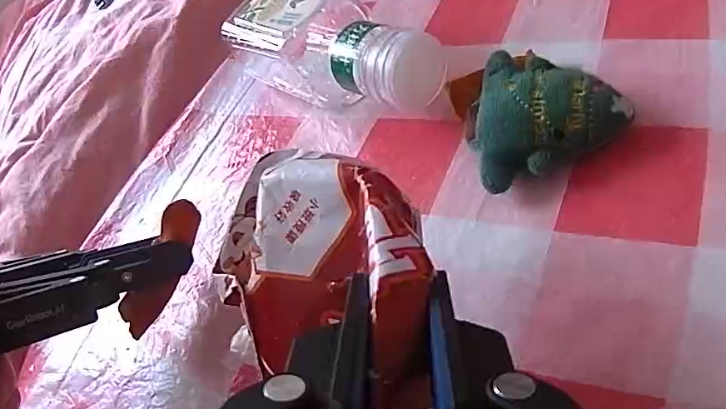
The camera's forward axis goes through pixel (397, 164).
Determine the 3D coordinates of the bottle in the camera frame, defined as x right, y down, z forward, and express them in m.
-0.045, -0.065, 0.266
